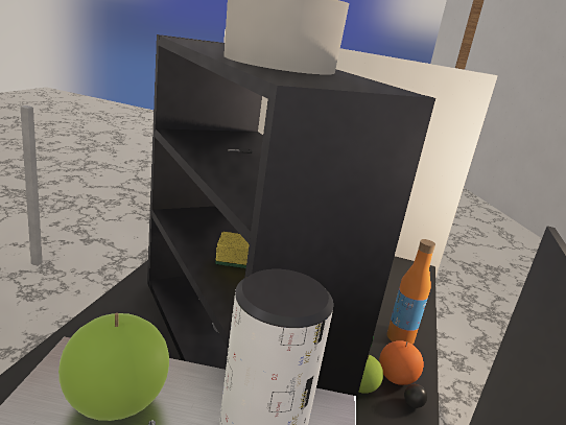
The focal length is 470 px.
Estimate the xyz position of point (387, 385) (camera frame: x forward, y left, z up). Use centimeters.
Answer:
(87.4, -19.5, -32.3)

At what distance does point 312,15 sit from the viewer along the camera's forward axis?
0.600 m

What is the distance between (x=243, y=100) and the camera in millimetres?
986

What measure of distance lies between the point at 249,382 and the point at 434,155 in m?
1.082

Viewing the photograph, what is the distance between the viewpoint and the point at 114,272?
2362 millimetres

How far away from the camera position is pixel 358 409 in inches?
31.84

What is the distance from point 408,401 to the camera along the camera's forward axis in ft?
2.687

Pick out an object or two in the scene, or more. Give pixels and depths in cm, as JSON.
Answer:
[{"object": "ball", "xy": [416, 396], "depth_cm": 81.2}, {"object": "pot", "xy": [279, 25], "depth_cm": 60.0}, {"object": "bottle", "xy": [411, 297], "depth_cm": 94.9}, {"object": "can", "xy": [274, 362], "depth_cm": 29.4}]

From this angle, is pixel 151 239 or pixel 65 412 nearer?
pixel 65 412

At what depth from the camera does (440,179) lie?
1279 mm

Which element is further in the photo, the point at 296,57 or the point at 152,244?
the point at 152,244

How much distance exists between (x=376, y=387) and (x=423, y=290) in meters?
0.223

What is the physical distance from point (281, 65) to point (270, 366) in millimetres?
434

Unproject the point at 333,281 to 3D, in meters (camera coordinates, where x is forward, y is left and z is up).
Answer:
(0.629, -0.068, -0.092)

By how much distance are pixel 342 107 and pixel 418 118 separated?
0.118 metres

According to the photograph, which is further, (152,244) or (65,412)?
(152,244)

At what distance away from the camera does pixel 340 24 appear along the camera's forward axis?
64.0cm

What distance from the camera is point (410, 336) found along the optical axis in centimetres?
98.6
